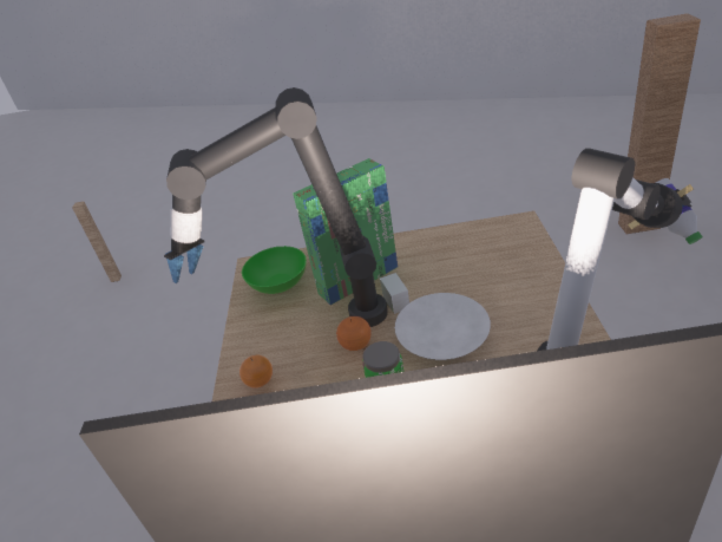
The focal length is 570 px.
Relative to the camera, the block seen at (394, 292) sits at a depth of 131 cm.
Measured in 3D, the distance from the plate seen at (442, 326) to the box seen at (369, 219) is 30 cm.
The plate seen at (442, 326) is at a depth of 128 cm.
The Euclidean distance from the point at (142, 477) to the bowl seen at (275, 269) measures 79 cm.
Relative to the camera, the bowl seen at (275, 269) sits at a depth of 153 cm.
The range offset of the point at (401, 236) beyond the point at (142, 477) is 79 cm.
